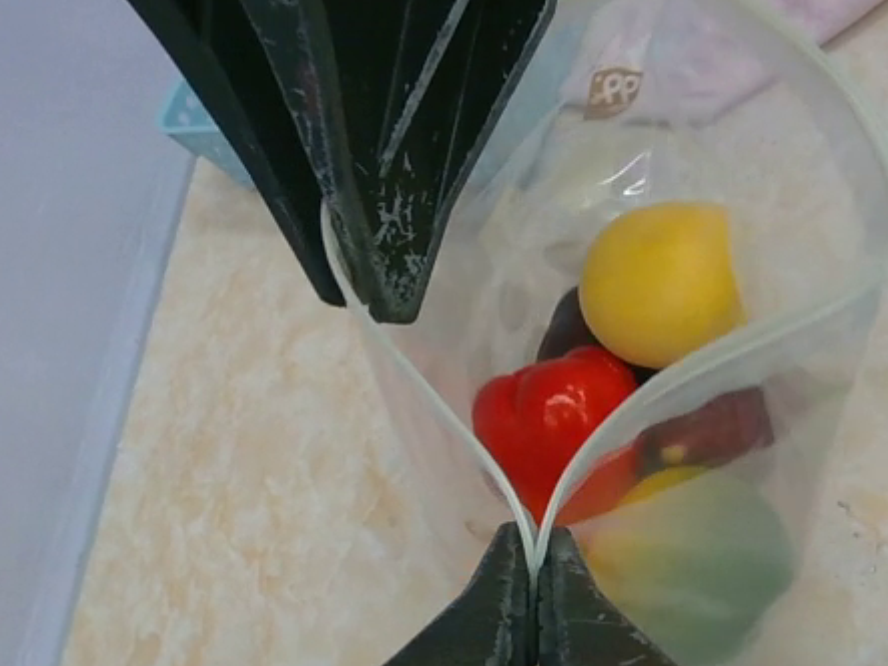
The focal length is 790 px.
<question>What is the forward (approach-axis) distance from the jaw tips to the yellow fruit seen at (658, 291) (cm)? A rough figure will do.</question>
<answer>Approximately 12cm.</answer>
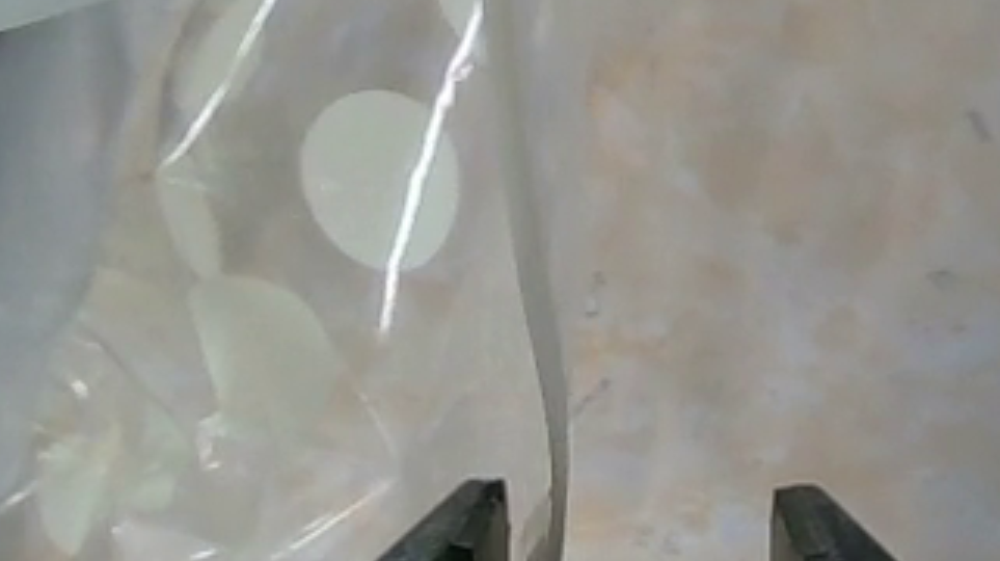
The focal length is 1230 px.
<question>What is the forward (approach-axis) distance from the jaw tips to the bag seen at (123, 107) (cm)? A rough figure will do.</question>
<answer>Approximately 18cm.</answer>
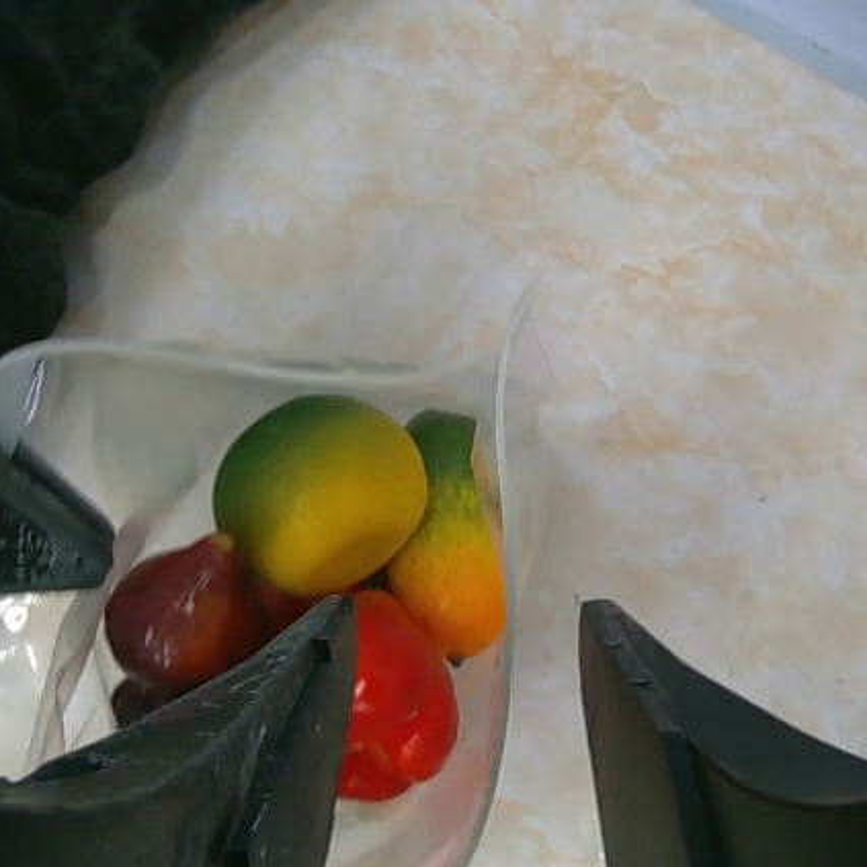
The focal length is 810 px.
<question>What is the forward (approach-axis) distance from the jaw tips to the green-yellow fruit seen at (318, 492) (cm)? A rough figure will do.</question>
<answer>Approximately 9cm.</answer>
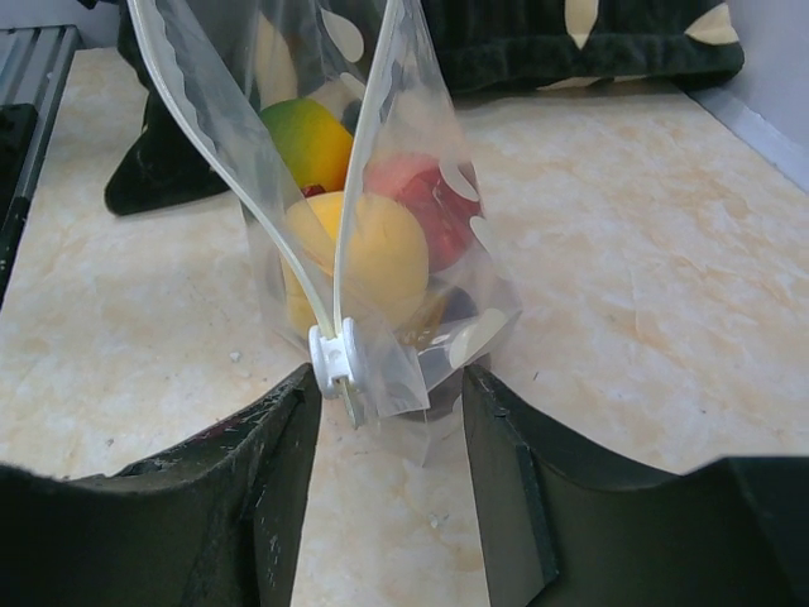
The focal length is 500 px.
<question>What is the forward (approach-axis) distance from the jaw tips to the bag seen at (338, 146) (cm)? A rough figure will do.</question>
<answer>Approximately 15cm.</answer>
